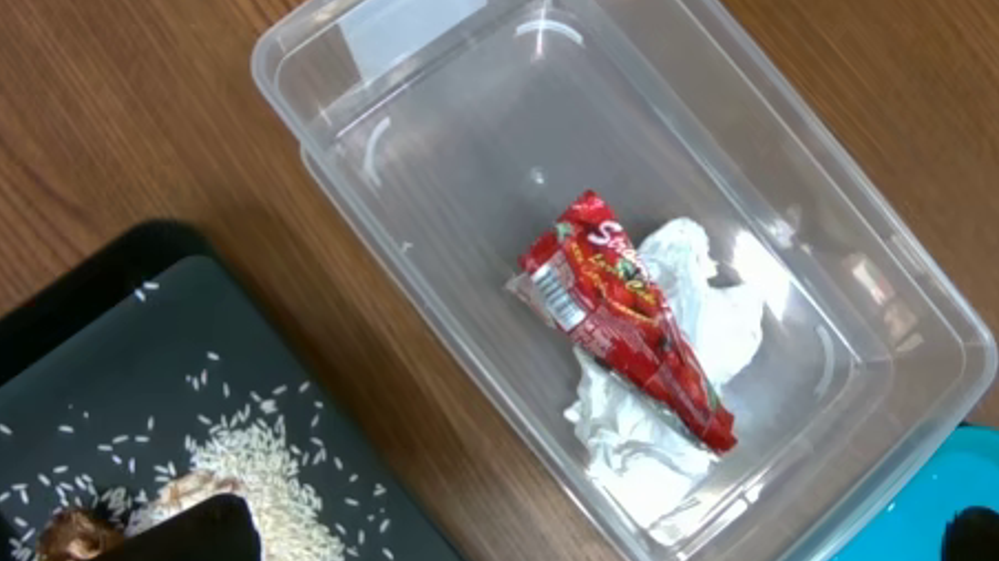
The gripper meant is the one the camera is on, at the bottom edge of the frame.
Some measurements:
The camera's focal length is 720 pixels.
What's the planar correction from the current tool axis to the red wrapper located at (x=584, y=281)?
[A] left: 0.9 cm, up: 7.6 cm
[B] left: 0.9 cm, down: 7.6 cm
B

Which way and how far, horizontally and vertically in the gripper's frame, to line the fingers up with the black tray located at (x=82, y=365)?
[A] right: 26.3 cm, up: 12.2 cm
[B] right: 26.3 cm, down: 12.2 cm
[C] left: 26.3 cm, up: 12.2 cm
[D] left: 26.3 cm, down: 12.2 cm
D

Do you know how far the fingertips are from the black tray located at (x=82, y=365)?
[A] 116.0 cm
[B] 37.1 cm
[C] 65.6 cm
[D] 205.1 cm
B

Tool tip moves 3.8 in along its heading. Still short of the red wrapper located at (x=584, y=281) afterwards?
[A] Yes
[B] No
A

